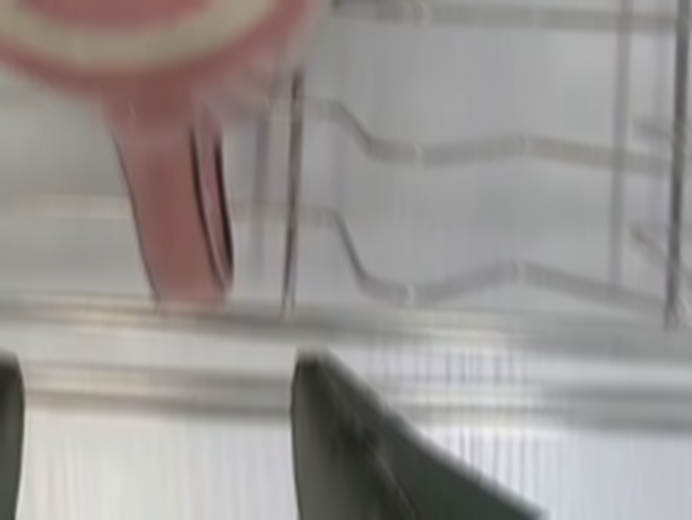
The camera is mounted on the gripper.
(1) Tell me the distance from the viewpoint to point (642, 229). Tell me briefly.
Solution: 33.2 centimetres from the camera.
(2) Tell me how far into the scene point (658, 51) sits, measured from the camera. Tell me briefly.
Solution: Around 33.1 centimetres.
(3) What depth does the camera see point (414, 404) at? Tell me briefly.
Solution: 32.4 centimetres from the camera.
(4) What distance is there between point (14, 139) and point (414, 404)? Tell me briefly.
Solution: Close to 14.6 centimetres.
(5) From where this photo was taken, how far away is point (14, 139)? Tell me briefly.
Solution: Depth: 30.4 centimetres.
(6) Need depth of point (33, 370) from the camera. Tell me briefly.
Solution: Estimated at 30.8 centimetres.
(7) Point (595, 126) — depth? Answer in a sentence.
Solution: It's roughly 32.9 centimetres from the lens.
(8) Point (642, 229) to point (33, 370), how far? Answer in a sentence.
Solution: I get 19.0 centimetres.
